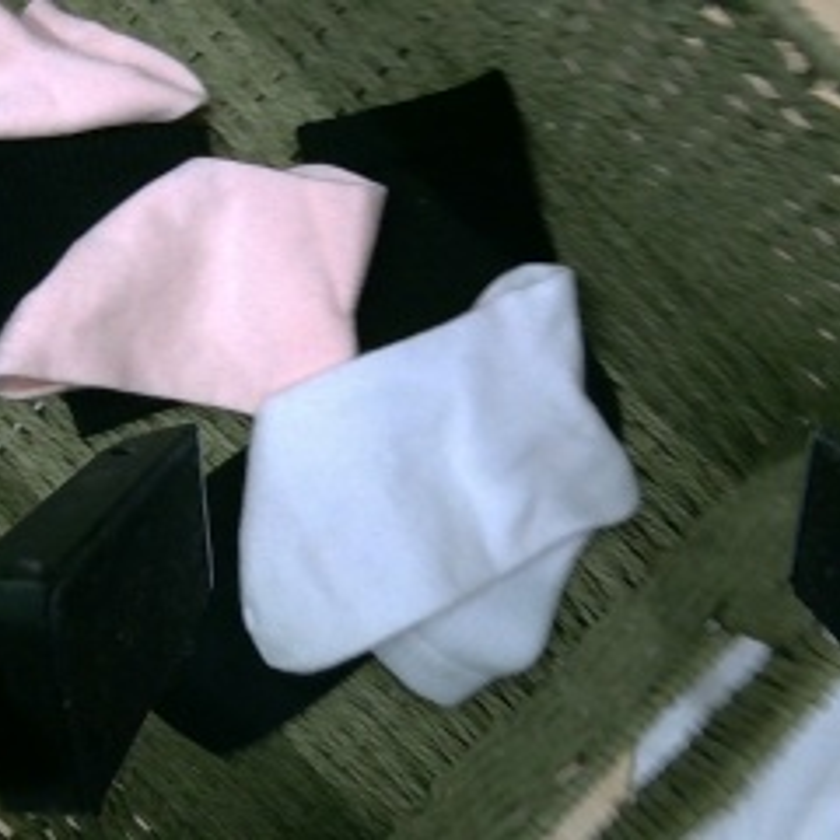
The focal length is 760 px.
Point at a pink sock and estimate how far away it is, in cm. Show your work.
Position in the image: (190, 278)
Endpoints: (50, 273), (357, 293)
Span in pixels = sqrt((357 - 50)^2 + (293 - 273)^2) = 308 px
True span: about 9.0 cm
Depth = focal length * true span / span in pixels = 760 * 9.0 / 308 = 22.2 cm
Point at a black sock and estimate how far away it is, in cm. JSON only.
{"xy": [463, 173], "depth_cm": 25.3}
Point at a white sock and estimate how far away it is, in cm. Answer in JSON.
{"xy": [428, 474], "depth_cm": 23.2}
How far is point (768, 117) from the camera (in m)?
0.171
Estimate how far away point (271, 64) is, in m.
0.263
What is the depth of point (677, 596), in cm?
22.2
